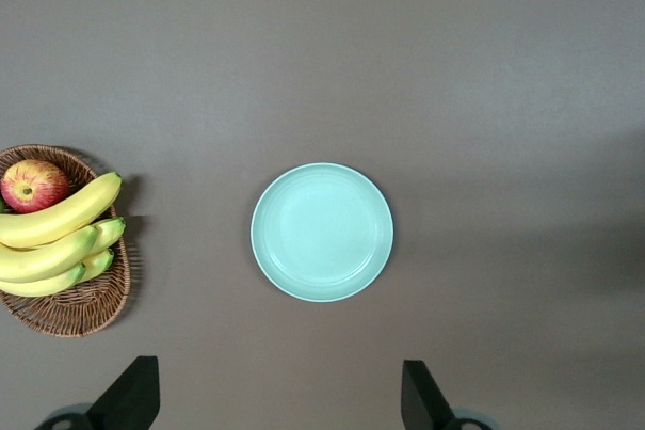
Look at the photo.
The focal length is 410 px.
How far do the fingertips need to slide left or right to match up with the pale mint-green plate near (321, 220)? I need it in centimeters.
For the pale mint-green plate near (321, 220): 3.0cm right.
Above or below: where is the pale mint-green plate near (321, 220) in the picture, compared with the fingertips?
In the picture, the pale mint-green plate near (321, 220) is above the fingertips.
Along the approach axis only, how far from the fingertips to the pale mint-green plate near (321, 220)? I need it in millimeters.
Approx. 437mm.
